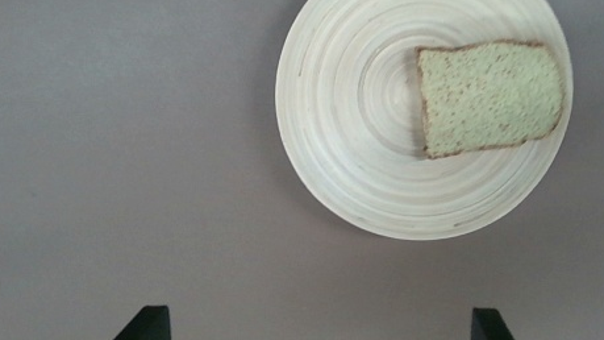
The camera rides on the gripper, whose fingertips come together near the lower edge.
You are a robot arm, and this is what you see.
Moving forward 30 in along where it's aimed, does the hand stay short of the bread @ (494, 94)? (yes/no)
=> No
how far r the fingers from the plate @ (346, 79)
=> Around 38.5 cm
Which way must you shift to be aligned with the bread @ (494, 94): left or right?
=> Right
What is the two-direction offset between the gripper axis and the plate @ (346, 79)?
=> Right 0.3 cm, up 9.7 cm
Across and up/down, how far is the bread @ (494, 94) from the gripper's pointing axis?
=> Right 15.4 cm, up 8.3 cm
